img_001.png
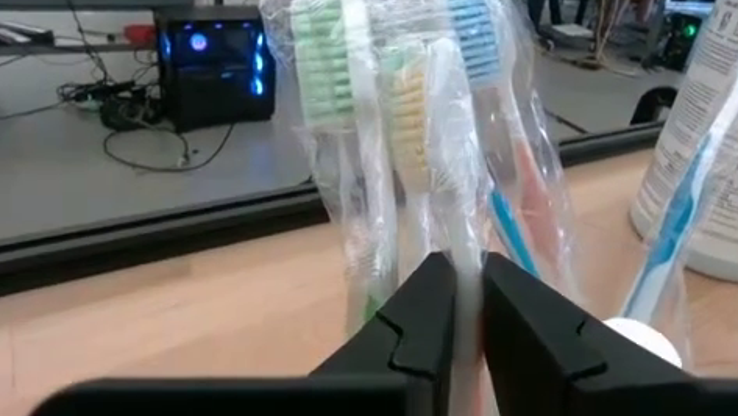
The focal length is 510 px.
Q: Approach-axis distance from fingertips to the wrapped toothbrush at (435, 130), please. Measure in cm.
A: ~0.9 cm
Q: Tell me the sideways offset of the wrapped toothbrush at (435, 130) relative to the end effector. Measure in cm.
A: 0.6 cm left
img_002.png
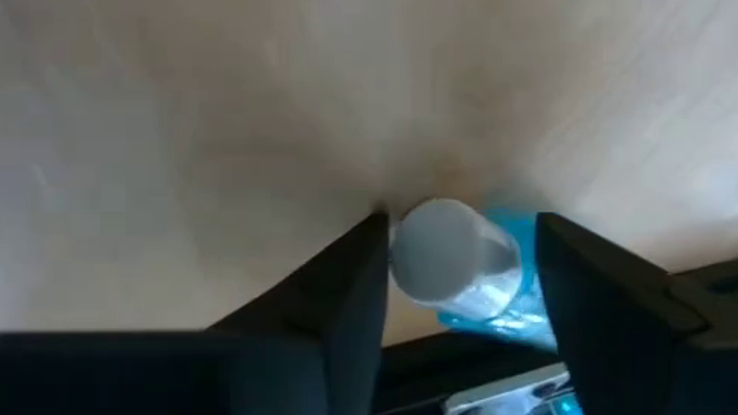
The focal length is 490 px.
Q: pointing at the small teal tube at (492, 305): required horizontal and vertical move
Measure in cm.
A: 0.6 cm right / 1.1 cm down
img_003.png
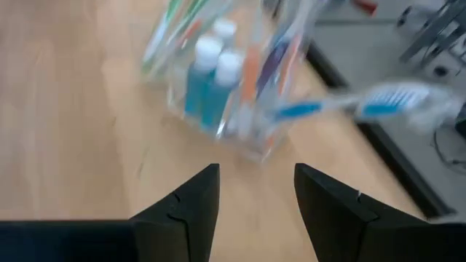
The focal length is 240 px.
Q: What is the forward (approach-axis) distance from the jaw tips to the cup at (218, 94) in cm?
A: ~11.3 cm
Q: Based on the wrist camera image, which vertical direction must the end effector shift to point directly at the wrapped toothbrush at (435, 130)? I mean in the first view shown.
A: up
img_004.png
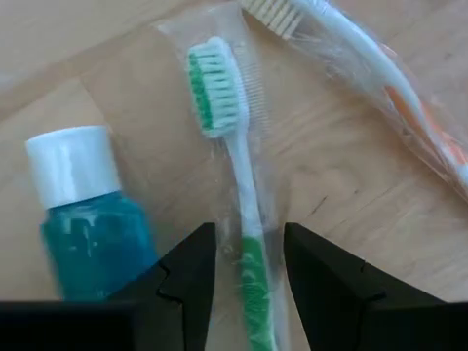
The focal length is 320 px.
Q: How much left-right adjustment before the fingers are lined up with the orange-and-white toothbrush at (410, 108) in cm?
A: 5.6 cm right
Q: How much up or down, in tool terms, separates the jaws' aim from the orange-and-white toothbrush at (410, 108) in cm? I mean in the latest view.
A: 4.1 cm up
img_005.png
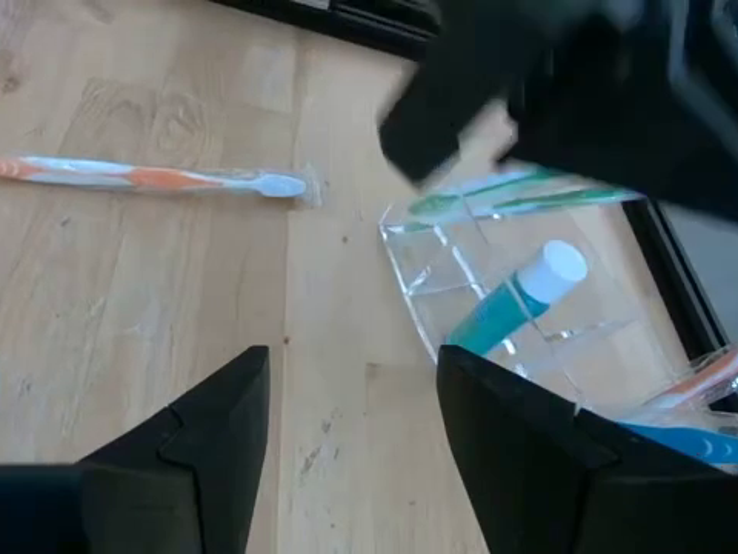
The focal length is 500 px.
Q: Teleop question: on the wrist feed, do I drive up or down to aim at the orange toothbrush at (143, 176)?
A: up
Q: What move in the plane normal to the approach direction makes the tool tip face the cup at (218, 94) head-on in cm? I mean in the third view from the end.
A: 2.5 cm left / 1.3 cm up
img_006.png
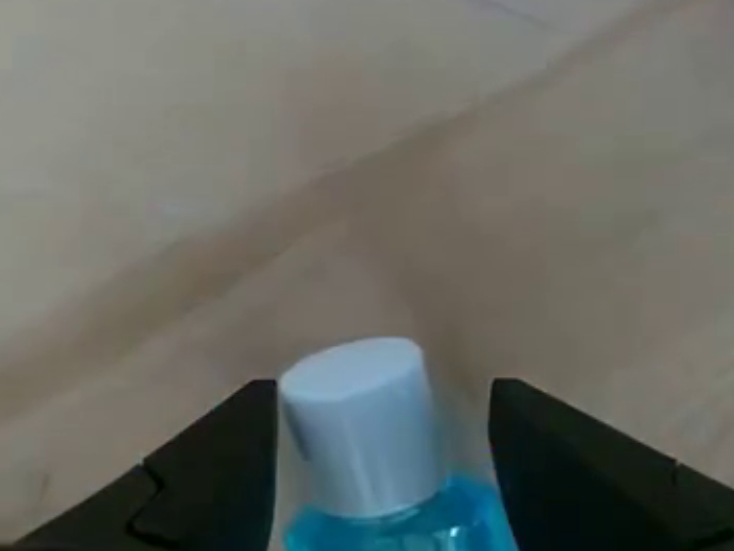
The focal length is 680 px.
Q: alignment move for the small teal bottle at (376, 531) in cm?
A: 0.1 cm left / 1.9 cm down
